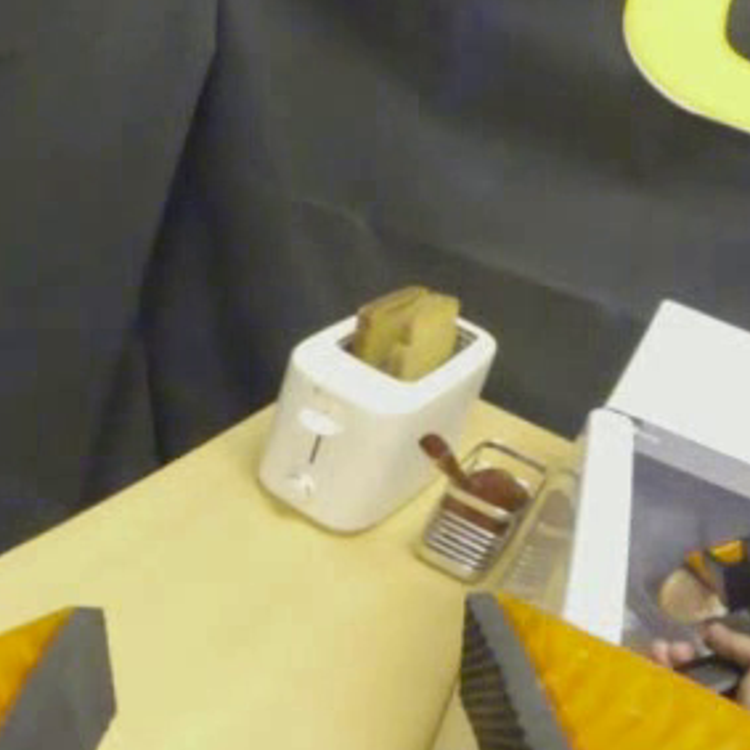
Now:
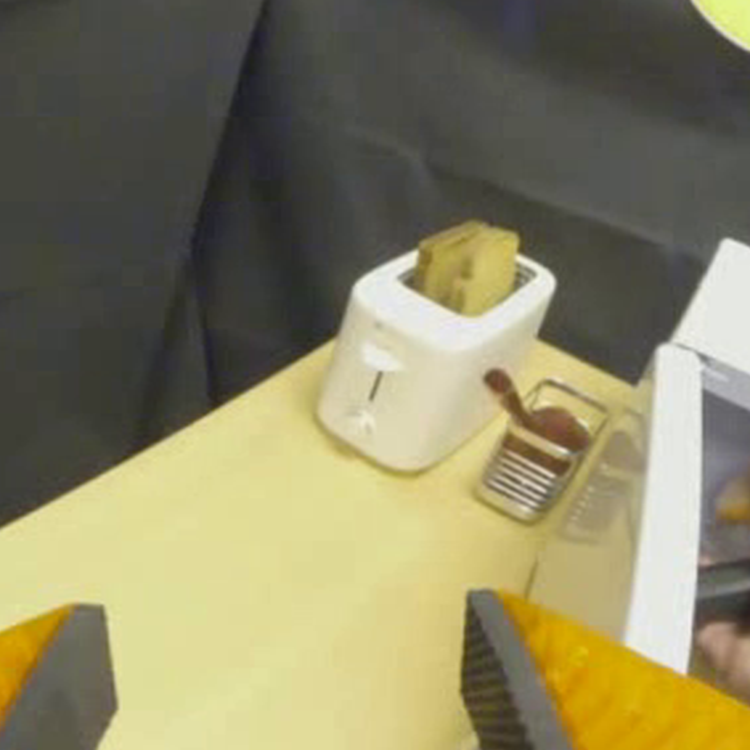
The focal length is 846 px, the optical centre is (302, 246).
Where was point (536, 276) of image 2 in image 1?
[476, 339]
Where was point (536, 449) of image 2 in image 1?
[474, 510]
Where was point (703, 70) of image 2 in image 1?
[645, 131]
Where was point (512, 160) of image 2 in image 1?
[455, 223]
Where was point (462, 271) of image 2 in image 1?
[401, 336]
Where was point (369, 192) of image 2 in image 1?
[315, 256]
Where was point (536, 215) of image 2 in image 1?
[479, 278]
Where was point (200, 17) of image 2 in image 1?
[147, 76]
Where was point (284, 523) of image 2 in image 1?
[225, 582]
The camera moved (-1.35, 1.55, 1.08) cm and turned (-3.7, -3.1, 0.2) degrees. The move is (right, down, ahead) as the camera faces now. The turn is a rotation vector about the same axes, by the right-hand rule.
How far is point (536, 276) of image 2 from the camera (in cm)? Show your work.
In image 1: (476, 339)
Lens distortion: too large to triangulate
Depth by eye ~ 85.1 cm
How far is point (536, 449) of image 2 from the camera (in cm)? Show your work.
In image 1: (474, 510)
Lens distortion: too large to triangulate
Depth by eye ~ 70.6 cm
